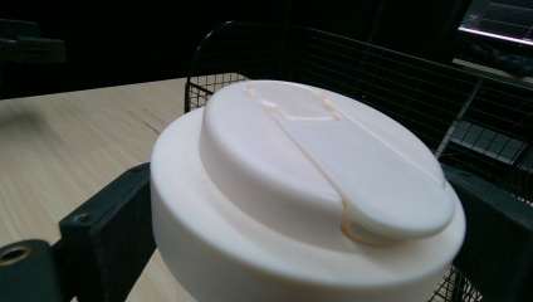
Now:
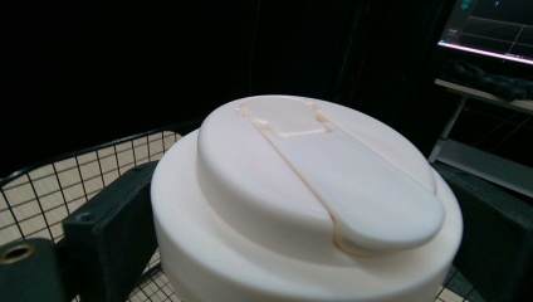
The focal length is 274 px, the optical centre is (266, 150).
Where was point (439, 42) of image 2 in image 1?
[459, 27]
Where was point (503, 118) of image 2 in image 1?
[518, 102]
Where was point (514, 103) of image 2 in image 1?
[525, 80]
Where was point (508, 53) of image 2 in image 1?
[525, 38]
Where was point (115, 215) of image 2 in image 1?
on the gripper
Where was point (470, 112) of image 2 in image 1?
[486, 94]
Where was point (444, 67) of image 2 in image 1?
[462, 47]
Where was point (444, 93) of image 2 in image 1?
[461, 76]
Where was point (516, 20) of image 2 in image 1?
out of view
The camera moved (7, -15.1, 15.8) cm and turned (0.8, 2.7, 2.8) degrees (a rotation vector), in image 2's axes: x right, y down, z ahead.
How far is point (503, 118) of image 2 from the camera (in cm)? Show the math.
Same point in image 1: (518, 102)
Lens distortion: small
Corrected for the turn = (518, 102) rotated by (-0.8, -2.7, -2.8) degrees = (492, 96)
Parallax in y = 96 - 118 = -22 px
Pixels from centre = 96 - 150 = -54 px
Depth = (focal length × move down - pixels from centre × move ahead) / parallax = (274 × (-15.1) - (-54) × 15.8) / (-22) = (-4137.4 - (-853.2)) / (-22) = -3284.2 / (-22) = 149.3 cm
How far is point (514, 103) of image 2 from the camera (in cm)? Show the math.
Same point in image 1: (525, 80)
Lens distortion: small
Corrected for the turn = (525, 80) rotated by (-0.8, -2.7, -2.8) degrees = (497, 75)
Parallax in y = 75 - 103 = -28 px
Pixels from centre = 75 - 150 = -75 px
Depth = (focal length × move down - pixels from centre × move ahead) / parallax = (274 × (-15.1) - (-75) × 15.8) / (-28) = (-4137.4 - (-1185)) / (-28) = -2952.4 / (-28) = 105.4 cm
